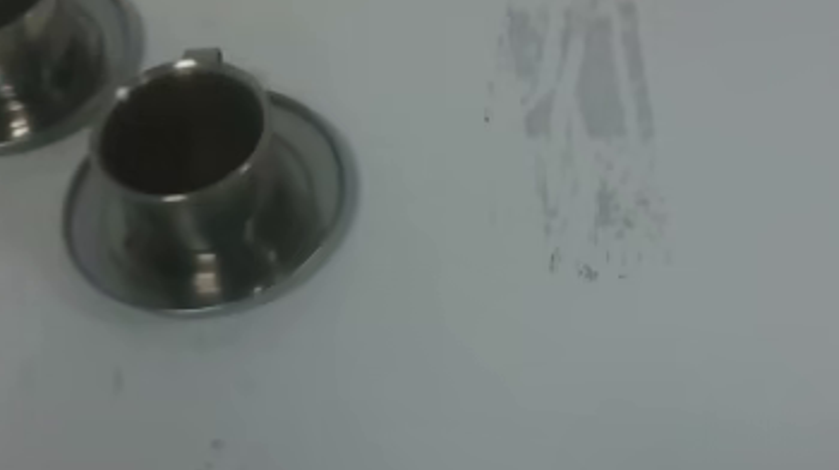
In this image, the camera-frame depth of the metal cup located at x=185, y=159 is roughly 18.0 inches.
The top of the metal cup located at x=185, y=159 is 1.9 inches above the work surface.
